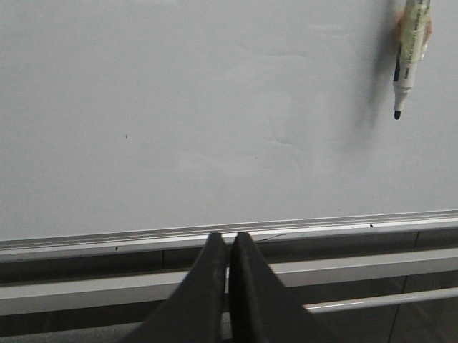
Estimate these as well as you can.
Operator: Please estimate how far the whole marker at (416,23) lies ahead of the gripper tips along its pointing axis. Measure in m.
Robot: 0.169m
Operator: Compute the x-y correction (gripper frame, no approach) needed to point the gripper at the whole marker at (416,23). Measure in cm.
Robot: Right 13.4cm, up 7.3cm
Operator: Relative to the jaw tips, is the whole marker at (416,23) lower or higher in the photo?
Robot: Higher
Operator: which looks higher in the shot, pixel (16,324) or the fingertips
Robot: The fingertips
